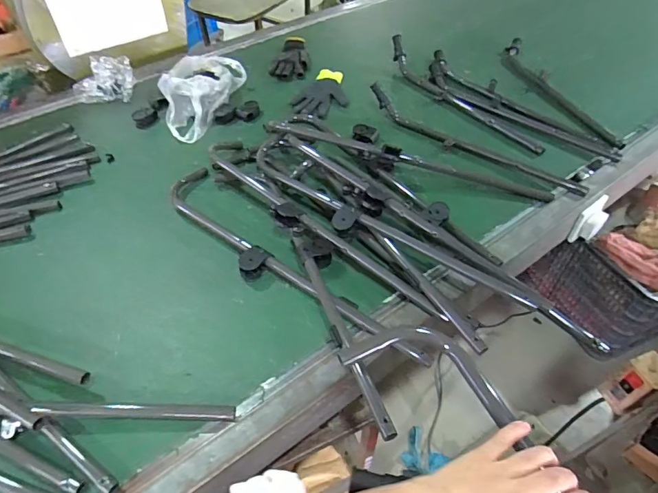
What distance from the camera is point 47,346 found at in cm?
69.4

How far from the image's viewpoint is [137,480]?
56.4cm

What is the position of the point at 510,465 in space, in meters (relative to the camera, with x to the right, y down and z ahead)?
(0.163, 0.197, 0.391)

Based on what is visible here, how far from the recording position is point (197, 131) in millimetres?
1081

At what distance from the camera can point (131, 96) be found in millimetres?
1191

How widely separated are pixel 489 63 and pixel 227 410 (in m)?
1.237

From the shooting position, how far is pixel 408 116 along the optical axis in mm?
1113

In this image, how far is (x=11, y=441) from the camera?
23.32 inches

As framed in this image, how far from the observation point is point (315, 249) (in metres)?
0.757

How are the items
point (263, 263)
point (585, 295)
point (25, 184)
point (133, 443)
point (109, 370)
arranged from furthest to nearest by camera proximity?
1. point (585, 295)
2. point (25, 184)
3. point (263, 263)
4. point (109, 370)
5. point (133, 443)

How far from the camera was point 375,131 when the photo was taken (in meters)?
1.036

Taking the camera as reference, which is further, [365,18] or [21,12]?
[365,18]

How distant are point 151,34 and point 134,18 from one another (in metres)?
0.059

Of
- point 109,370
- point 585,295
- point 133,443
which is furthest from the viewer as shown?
point 585,295

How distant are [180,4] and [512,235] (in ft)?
3.930

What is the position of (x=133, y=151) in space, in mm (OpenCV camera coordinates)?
(-465, -225, 1029)

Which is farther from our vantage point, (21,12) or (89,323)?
(21,12)

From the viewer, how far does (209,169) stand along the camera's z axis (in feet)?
3.240

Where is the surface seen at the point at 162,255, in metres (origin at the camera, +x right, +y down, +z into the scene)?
(-0.310, 0.017, 0.804)

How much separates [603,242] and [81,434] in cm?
151.4

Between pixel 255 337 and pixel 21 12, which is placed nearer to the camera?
pixel 255 337

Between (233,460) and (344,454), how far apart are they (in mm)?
845

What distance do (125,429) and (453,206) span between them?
0.727 meters
